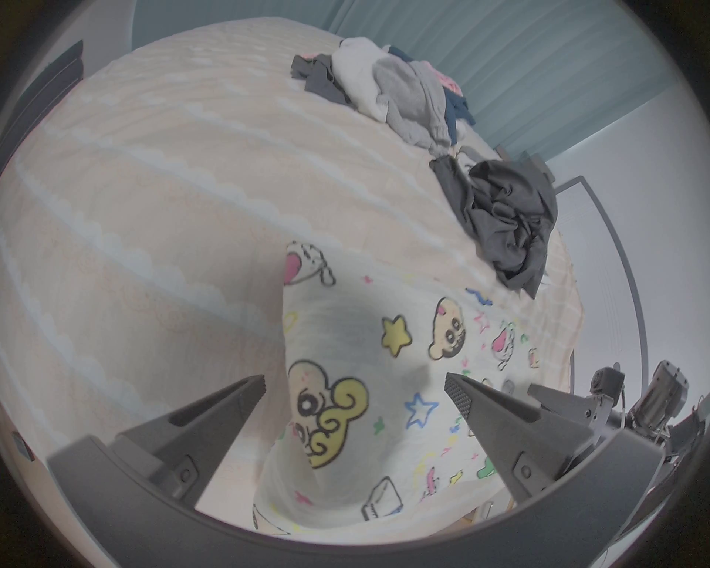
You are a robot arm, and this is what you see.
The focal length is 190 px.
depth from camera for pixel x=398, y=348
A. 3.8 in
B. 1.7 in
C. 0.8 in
A

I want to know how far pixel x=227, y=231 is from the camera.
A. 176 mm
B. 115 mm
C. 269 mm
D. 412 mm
B

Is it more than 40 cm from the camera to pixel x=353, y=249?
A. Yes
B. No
B

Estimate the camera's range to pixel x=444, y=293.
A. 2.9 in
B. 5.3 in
B

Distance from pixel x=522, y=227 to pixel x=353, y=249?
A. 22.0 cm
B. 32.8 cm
B

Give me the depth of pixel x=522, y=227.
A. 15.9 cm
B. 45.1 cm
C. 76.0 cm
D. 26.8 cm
D

